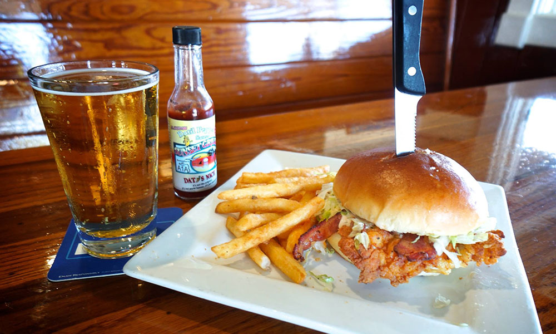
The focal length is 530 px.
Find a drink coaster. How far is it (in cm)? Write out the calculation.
Pixel: (93, 265)
Edge pixels: (46, 275), (182, 214)
Apparent size = sqrt((182 - 46)**2 + (275 - 214)**2) = 149 px
Real size ~ 11.0 cm
Depth = focal length * real size / apparent size = 530 * 11.0 / 149 = 39.1 cm
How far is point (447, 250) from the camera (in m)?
0.389
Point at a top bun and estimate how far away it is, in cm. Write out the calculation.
Pixel: (411, 192)
Edge pixels: (336, 178), (487, 207)
Apparent size = sqrt((487 - 336)**2 + (207 - 178)**2) = 154 px
Real size ~ 11.3 cm
Depth = focal length * real size / apparent size = 530 * 11.3 / 154 = 38.9 cm
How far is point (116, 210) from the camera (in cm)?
38.5
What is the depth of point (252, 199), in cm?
45.7
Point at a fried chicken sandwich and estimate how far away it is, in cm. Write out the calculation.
Pixel: (405, 217)
Edge pixels: (322, 212), (495, 222)
Apparent size = sqrt((495 - 322)**2 + (222 - 212)**2) = 173 px
Real size ~ 12.7 cm
Depth = focal length * real size / apparent size = 530 * 12.7 / 173 = 38.9 cm
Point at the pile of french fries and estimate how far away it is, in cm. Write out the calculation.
Pixel: (272, 215)
Edge pixels: (227, 258), (325, 165)
Apparent size = sqrt((325 - 227)**2 + (258 - 165)**2) = 135 px
Real size ~ 11.2 cm
Depth = focal length * real size / apparent size = 530 * 11.2 / 135 = 44.0 cm
